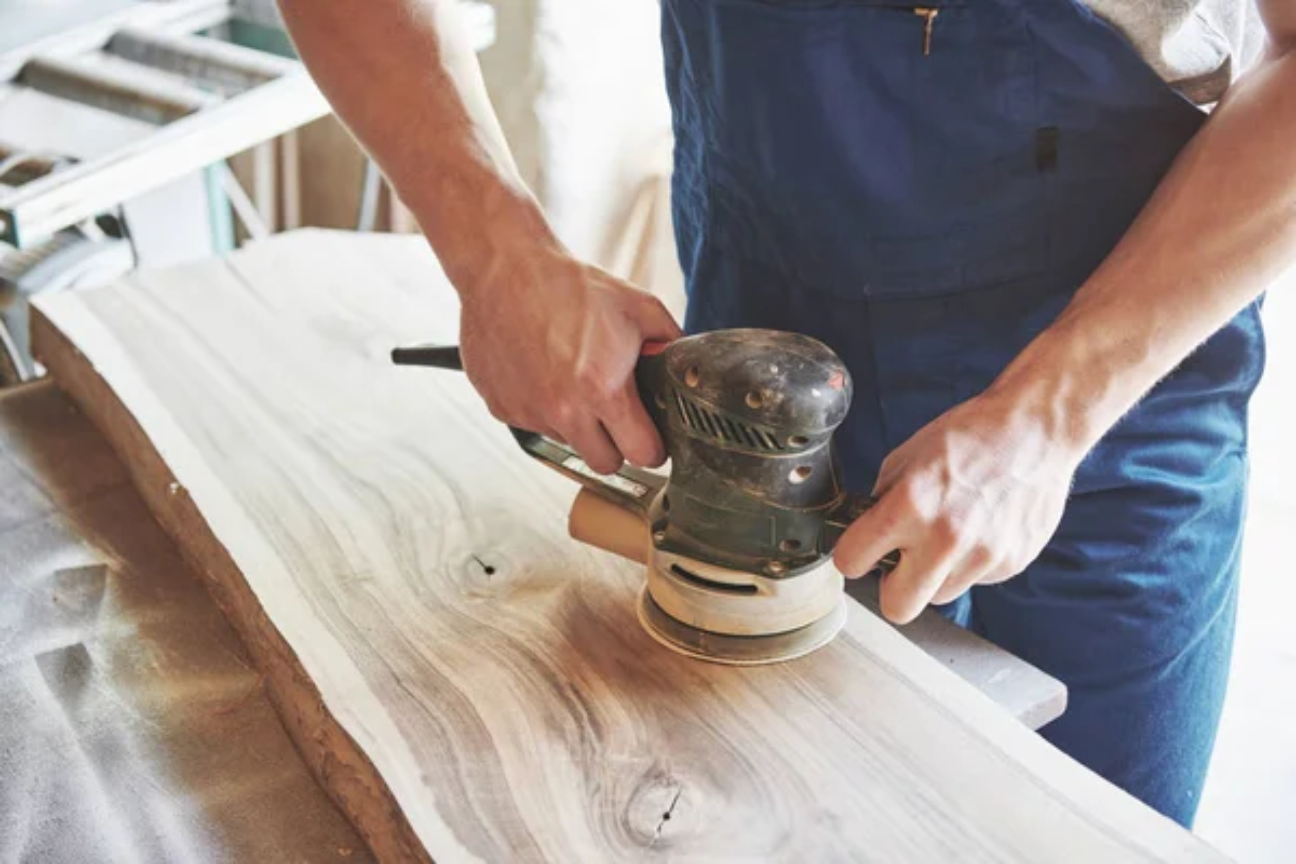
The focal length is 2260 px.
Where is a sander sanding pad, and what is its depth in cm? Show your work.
Pixel: (739, 642)
Endpoints: (649, 633), (830, 640)
Size in pixels = √((830 − 649)² + (640 − 633)²) = 181 px
Physical size ≈ 11.1 cm
Distance from the camera = focal length × physical size ÷ size in pixels = 2260 × 11.1 ÷ 181 = 138.6 cm
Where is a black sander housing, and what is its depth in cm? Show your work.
Pixel: (731, 489)
Endpoints: (675, 342), (791, 653)
Size in pixels = √((791 − 675)² + (653 − 342)²) = 332 px
Physical size ≈ 19.6 cm
Distance from the camera = focal length × physical size ÷ size in pixels = 2260 × 19.6 ÷ 332 = 133.4 cm
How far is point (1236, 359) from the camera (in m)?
1.476
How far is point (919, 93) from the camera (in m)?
1.401
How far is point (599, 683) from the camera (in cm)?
136.8
